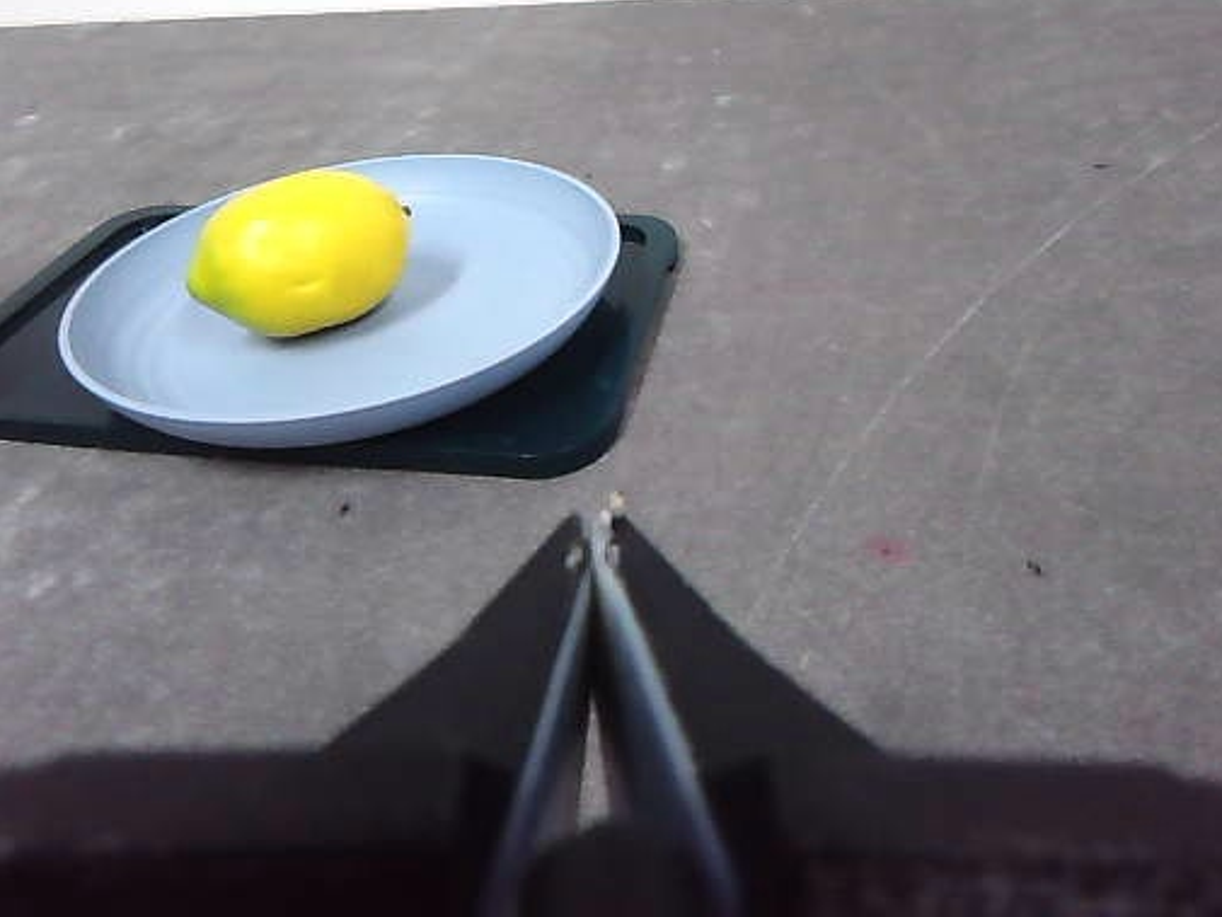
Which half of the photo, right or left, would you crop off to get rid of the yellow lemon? Left.
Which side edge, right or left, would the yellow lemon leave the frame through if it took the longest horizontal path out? Right.
